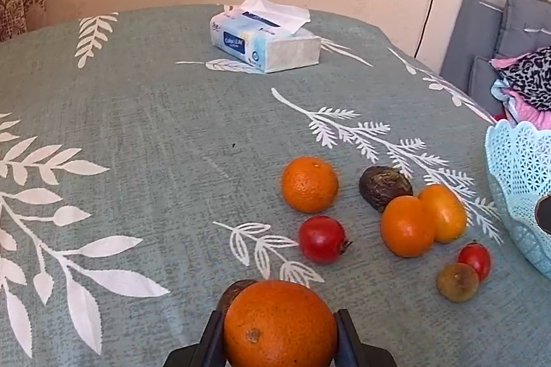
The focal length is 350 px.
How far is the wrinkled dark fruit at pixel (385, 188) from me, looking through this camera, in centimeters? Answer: 24.0
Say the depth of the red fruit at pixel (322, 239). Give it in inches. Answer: 7.8
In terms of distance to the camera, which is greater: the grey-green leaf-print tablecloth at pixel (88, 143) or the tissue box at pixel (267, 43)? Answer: tissue box
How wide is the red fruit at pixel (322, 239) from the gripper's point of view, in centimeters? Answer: 2.9
